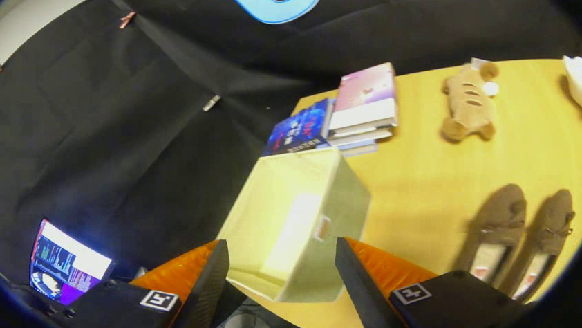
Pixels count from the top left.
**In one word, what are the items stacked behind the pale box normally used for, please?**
Reading

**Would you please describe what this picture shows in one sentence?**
A gripper with orange and black fingers is near an open pale box on a yellowish table that also holds a stack of books, a tan plush toy and a pair of brown shoes, with black fabric behind and a lit screen at the lower left.

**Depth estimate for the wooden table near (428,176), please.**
39.5 cm

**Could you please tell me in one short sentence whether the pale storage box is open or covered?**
The pale storage box is open at the top.

